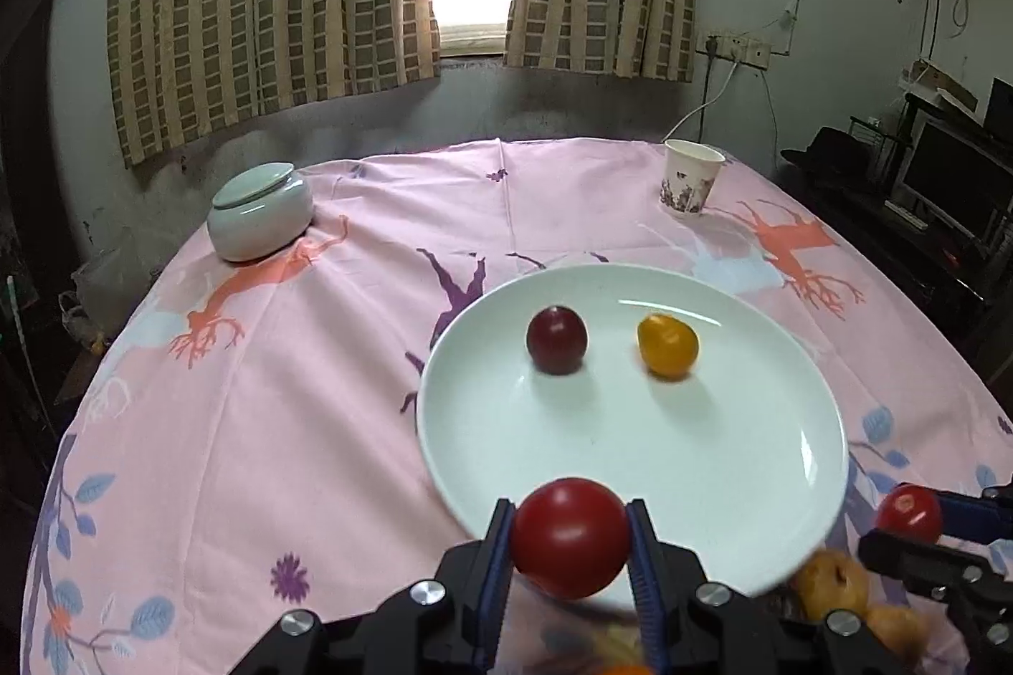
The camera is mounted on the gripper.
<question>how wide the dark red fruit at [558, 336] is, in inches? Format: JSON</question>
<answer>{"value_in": 1.5}</answer>
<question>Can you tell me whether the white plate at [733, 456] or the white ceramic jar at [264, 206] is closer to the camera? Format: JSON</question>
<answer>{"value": "white plate"}</answer>
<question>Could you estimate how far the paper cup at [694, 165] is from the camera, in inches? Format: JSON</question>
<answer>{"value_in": 16.8}</answer>
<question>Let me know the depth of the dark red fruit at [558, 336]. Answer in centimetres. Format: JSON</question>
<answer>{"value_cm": 26.9}</answer>
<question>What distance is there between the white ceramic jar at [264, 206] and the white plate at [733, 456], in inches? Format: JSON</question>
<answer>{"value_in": 19.9}</answer>
